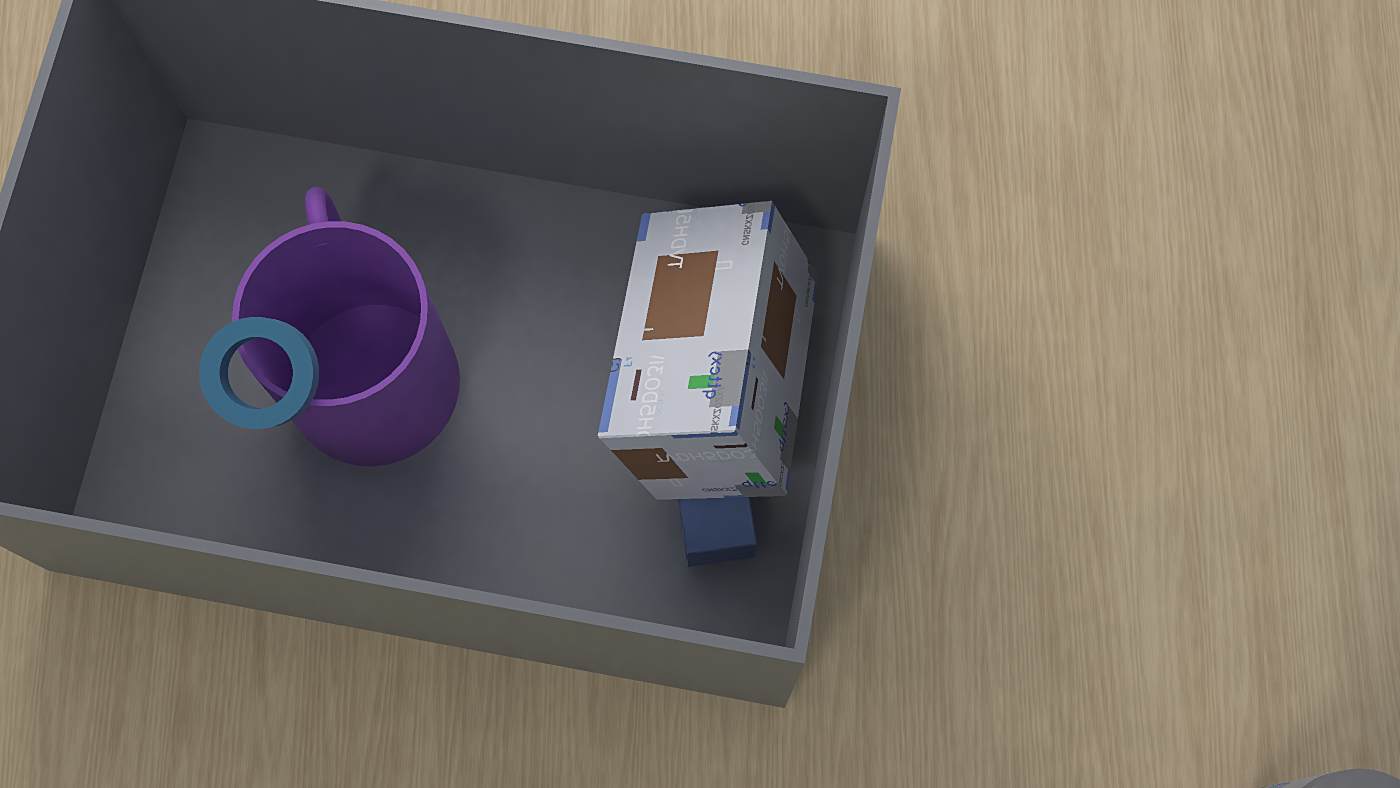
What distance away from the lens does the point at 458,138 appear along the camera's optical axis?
918 millimetres

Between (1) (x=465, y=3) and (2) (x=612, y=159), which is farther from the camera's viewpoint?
(1) (x=465, y=3)

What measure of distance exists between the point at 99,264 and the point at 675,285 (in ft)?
0.953

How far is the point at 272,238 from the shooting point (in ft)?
3.088

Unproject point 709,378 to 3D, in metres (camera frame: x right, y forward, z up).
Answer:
(0.004, 0.807, 0.007)

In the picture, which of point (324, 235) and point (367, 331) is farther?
point (367, 331)

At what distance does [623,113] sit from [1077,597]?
333mm

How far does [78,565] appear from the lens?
0.848m

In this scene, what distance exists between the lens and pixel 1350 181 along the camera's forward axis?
3.131 feet

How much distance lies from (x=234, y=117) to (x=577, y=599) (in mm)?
321

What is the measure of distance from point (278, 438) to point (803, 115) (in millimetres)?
321

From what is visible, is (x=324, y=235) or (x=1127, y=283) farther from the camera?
(x=1127, y=283)

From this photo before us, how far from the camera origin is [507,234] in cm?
94.2

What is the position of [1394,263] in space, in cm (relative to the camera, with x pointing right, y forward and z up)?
(37.2, 94.1, 7.0)

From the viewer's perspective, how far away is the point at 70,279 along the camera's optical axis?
2.773 ft

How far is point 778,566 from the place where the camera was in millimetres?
892

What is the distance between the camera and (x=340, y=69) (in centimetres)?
86.2
